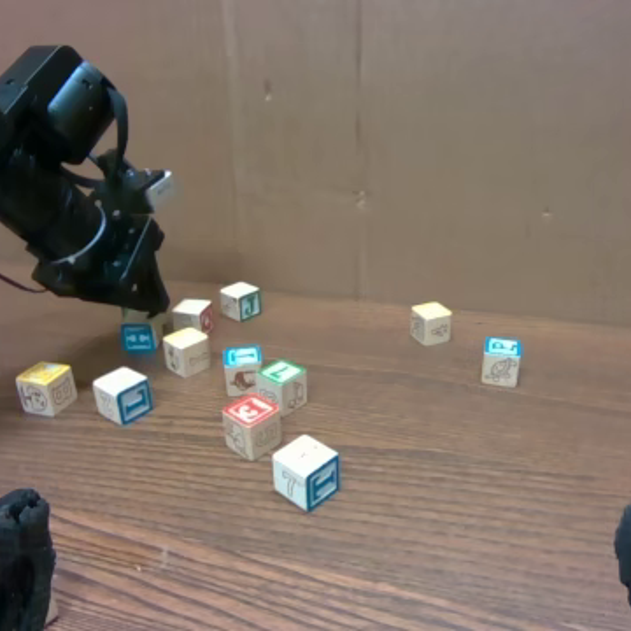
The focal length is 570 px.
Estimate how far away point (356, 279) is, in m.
0.654
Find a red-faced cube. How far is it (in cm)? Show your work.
Pixel: (253, 419)
Endpoints: (249, 395), (255, 457)
Apparent size = sqrt((255 - 249)^2 + (457 - 395)^2) = 62 px
Actual size ≈ 4.5 cm
Distance from the camera = focal length * actual size / apparent size = 570 * 4.5 / 62 = 41.4 cm
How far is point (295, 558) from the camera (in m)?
0.321
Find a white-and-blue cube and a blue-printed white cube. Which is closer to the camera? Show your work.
White-and-blue cube: pixel (502, 347), depth ≈ 47.8 cm
Blue-printed white cube: pixel (307, 463), depth ≈ 35.0 cm
Comparison: 35.0 < 47.8
Closer to the camera: blue-printed white cube
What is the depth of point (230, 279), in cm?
70.4
